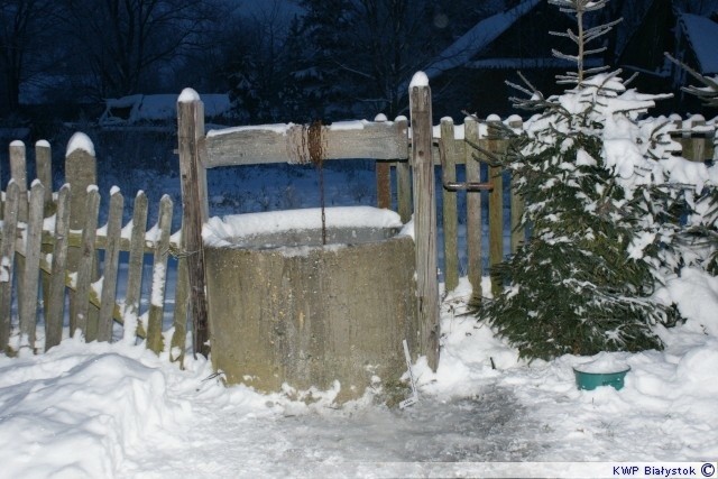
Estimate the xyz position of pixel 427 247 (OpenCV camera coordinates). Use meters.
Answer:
(0.46, 0.05, 4.64)

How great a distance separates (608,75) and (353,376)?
2757 millimetres

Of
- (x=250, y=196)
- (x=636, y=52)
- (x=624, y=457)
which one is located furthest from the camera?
(x=636, y=52)

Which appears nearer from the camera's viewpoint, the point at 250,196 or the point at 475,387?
the point at 475,387

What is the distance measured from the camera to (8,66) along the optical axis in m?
28.8

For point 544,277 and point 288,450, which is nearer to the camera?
point 288,450

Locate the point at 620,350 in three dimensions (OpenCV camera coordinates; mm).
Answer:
(1800, 763, 4730)

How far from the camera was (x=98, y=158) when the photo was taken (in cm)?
1728

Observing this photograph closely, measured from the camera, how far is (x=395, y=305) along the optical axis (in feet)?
14.7

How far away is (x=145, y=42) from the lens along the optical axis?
131ft

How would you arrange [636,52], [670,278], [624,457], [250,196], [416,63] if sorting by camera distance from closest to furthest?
[624,457]
[670,278]
[250,196]
[416,63]
[636,52]

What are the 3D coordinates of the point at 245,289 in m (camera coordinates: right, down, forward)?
(-0.73, 0.32, 4.39)

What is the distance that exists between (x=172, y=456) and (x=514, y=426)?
75.2 inches

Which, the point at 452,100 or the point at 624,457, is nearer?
the point at 624,457

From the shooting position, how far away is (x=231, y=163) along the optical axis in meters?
4.74

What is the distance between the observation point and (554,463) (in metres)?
3.46

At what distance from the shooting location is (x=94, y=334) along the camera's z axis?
17.2 feet

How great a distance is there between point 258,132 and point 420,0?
1511 cm

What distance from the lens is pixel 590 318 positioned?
469 cm

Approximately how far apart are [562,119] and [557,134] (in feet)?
0.49

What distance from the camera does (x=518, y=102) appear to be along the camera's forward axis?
16.7 ft

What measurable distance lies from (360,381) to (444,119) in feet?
7.19

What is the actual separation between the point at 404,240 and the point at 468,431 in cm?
128
